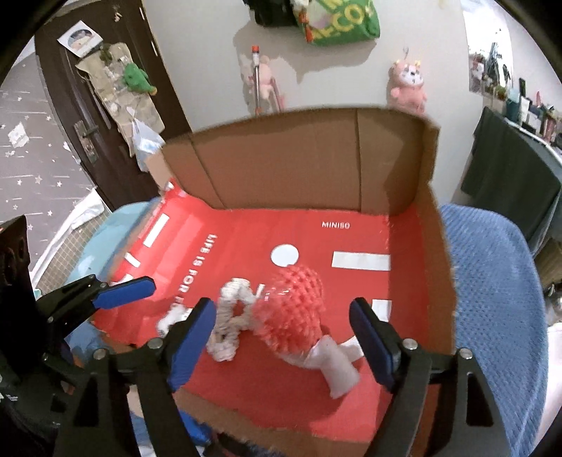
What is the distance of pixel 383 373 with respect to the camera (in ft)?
0.212

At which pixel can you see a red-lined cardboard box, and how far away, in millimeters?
[434, 246], 148 millimeters

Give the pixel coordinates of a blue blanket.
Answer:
(492,281)

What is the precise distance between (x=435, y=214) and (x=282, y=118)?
174 millimetres

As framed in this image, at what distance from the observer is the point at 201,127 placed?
1.286m

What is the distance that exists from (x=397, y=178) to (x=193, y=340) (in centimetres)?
23.7

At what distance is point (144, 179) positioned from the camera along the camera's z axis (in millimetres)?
1075

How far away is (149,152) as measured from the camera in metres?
0.926

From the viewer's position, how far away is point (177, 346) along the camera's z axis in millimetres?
70

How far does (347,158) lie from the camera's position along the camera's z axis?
212 millimetres

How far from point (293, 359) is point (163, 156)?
324 millimetres

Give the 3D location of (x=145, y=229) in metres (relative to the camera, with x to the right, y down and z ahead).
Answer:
(-0.196, -0.022, 0.268)

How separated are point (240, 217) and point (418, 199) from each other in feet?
0.792

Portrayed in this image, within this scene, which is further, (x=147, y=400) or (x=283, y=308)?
(x=283, y=308)

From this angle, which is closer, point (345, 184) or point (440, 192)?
point (345, 184)

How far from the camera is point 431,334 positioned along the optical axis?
12.3cm

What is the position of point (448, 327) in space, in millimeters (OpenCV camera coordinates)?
(105, 52, 97)

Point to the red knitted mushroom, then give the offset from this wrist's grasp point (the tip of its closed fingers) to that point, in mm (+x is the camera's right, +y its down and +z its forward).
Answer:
[293, 309], offset (8, 11, 21)

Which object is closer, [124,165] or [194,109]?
[124,165]

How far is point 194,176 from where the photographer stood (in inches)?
11.66
